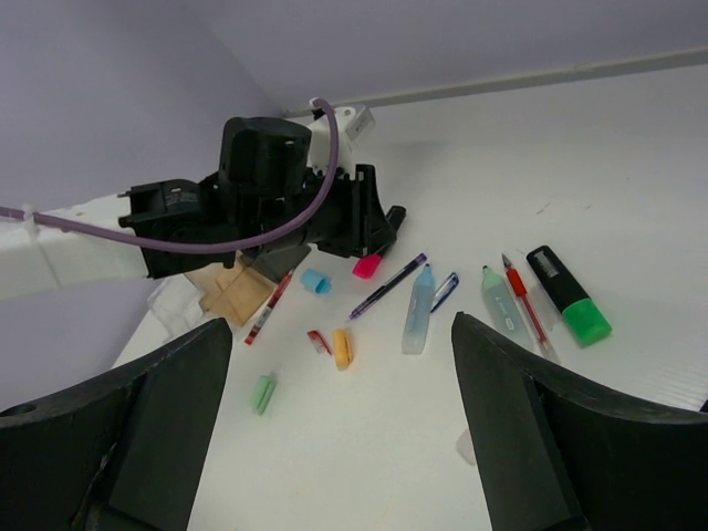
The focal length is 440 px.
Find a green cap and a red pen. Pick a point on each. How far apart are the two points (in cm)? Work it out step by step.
Green cap: pixel (583, 318), depth ≈ 35.4 cm
Red pen: pixel (514, 279), depth ≈ 41.7 cm
Difference in the image plane ≈ 4.5 cm
Depth difference = 41.7 - 35.4 = 6.3 cm
Distance = √(difference in the image plane² + depth difference²) = √(4.5² + 6.3²) = 7.7 cm
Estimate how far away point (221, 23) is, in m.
0.81
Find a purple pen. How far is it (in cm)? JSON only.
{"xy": [412, 266], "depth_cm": 50.0}
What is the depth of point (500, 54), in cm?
59.2
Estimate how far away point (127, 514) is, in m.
0.08
